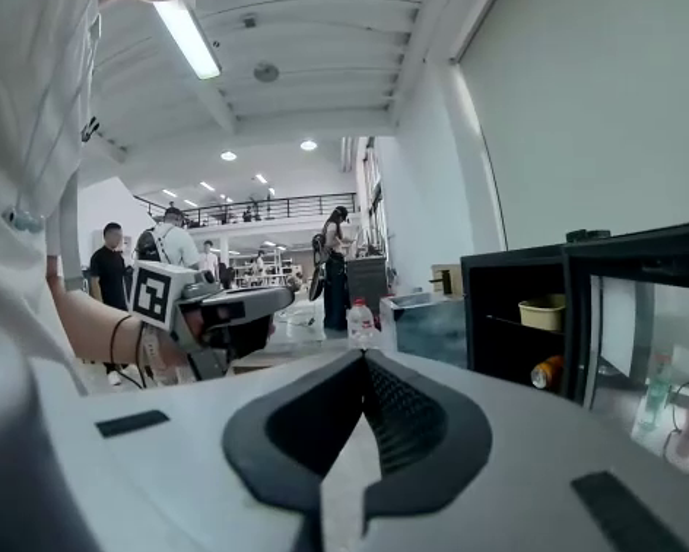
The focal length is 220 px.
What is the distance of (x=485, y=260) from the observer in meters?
0.475

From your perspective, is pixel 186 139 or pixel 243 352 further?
pixel 186 139

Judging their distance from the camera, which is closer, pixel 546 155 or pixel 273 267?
pixel 546 155

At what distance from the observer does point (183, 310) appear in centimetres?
22.5

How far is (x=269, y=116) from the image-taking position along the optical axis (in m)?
2.240

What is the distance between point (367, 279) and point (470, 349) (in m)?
1.994

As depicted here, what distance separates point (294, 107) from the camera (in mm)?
2127

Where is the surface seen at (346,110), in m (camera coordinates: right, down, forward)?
(-0.014, -2.007, 2.242)

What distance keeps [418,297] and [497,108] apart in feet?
4.632

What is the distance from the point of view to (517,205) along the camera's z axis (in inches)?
39.96

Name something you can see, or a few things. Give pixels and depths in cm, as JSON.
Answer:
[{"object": "orange can", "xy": [546, 374], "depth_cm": 42.6}, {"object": "yellow container", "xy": [542, 313], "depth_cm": 35.5}]

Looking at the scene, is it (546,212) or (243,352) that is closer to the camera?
(243,352)

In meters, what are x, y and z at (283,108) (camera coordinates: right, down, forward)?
(-0.761, -1.925, 2.127)

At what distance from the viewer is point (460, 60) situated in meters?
1.095

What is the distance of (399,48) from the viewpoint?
4.345ft

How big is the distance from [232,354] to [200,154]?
3165 millimetres

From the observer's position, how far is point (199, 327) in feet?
0.776

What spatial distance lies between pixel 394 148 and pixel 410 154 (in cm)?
64.1
